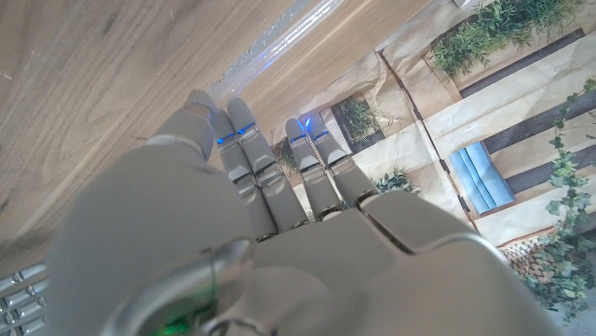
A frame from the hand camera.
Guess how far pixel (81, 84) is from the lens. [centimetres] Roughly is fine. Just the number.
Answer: 19
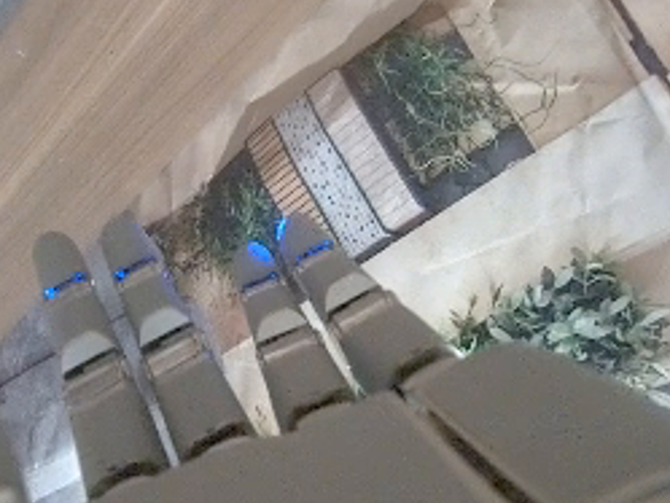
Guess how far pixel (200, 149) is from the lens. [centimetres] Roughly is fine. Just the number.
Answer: 49
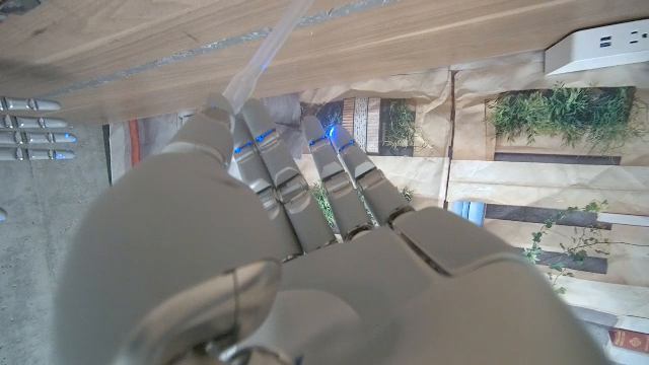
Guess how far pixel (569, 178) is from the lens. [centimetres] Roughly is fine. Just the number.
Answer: 43
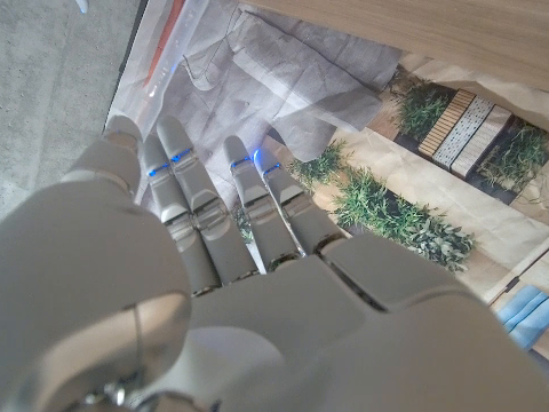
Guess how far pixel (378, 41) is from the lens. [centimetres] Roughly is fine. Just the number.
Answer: 55
